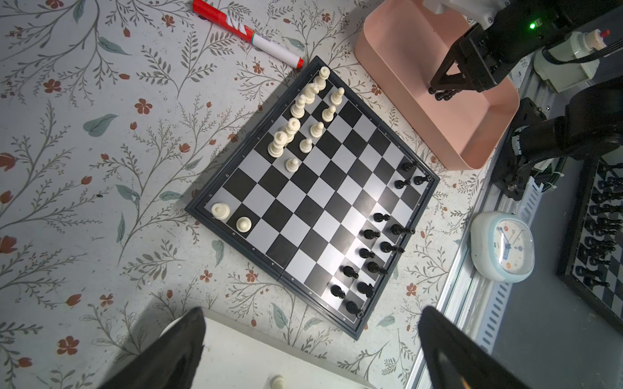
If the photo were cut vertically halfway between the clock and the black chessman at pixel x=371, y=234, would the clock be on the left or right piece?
Right
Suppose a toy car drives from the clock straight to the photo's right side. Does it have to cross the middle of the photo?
No
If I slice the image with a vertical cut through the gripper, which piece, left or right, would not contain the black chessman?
Left
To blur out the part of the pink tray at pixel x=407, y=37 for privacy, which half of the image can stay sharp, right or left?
Left
